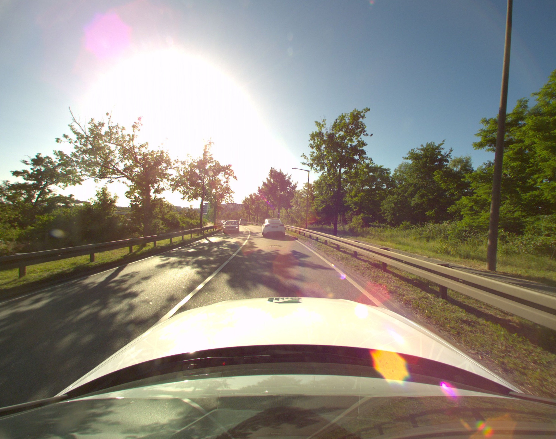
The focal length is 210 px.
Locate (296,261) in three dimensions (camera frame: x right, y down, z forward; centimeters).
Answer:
(51, 153, 745)

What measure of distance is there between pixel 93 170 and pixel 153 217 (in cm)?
1387

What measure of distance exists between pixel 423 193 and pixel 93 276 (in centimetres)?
2594

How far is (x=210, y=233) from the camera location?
829 inches

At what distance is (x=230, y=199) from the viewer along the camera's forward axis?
36.7m

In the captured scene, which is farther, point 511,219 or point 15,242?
point 511,219

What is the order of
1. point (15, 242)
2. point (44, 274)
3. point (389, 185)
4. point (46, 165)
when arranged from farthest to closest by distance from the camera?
point (389, 185)
point (46, 165)
point (15, 242)
point (44, 274)

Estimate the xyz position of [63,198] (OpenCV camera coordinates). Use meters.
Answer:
(-16.64, -1.50, 15.87)

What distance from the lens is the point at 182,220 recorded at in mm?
29260

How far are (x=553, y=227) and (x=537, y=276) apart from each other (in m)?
6.48

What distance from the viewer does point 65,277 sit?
5.54 metres

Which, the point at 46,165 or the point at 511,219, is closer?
the point at 511,219

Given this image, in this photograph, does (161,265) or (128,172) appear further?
(128,172)

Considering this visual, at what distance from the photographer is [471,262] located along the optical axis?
25.2 feet

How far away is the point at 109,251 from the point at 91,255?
2.19 meters

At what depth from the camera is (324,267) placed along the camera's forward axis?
6.43 metres

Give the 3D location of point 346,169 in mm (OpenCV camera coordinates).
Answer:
(3291, -2461, 10576)

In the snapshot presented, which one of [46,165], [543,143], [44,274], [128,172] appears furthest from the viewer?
[46,165]

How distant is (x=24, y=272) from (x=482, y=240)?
20465 mm

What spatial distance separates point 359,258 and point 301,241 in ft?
23.3

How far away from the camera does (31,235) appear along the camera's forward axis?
975 cm

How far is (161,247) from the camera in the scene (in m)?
10.8

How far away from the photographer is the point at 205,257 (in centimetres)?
852
